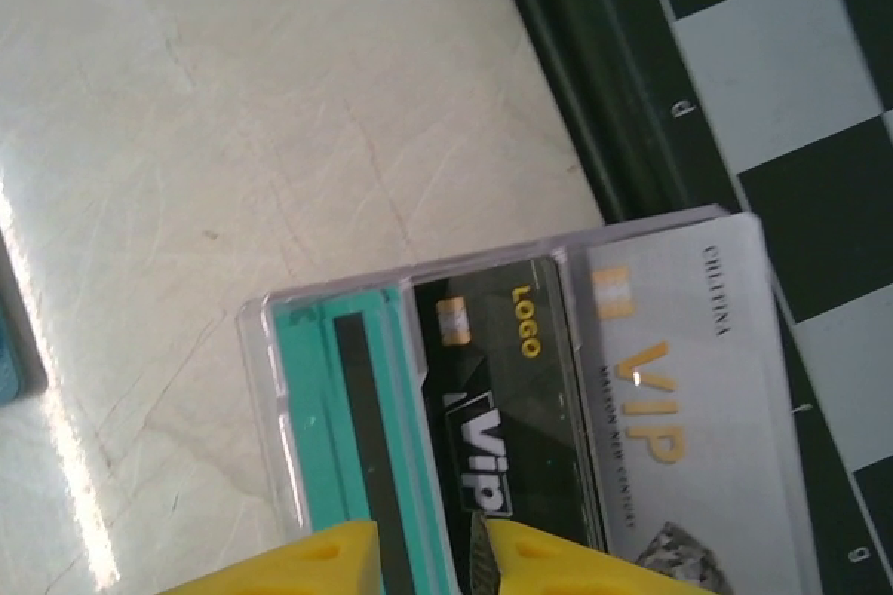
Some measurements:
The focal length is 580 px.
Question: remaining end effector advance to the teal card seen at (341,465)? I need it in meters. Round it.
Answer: ~0.04 m.

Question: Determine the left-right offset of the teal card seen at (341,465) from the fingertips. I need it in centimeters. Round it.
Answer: 2 cm to the left.

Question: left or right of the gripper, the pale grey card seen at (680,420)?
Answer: Right.

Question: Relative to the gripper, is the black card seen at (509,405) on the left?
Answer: No.

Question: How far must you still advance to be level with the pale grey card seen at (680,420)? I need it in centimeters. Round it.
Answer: ~4 cm.

